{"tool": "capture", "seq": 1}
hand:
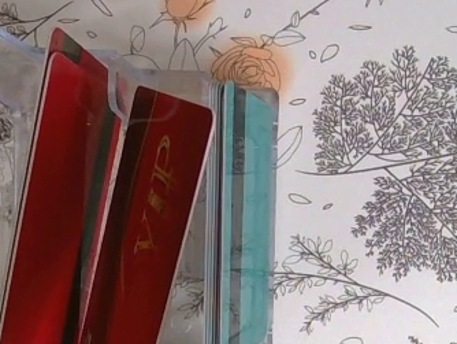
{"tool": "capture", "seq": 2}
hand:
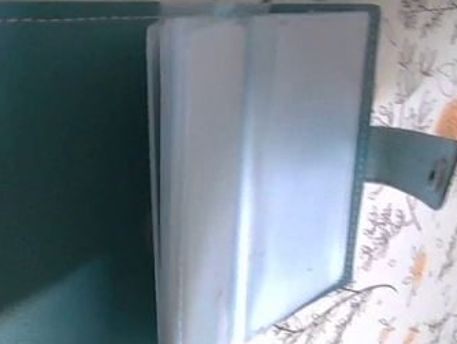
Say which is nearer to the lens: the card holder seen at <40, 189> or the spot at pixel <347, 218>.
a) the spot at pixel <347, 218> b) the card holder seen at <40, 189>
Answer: b
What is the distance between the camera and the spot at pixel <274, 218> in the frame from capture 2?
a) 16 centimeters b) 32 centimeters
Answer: a
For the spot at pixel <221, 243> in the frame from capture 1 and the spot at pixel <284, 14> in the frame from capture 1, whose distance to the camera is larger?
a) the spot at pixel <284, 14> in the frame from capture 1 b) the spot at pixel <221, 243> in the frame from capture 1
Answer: a
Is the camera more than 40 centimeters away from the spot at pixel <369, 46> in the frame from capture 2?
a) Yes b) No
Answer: b
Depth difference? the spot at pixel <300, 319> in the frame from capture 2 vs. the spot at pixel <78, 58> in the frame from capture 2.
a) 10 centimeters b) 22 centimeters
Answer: a
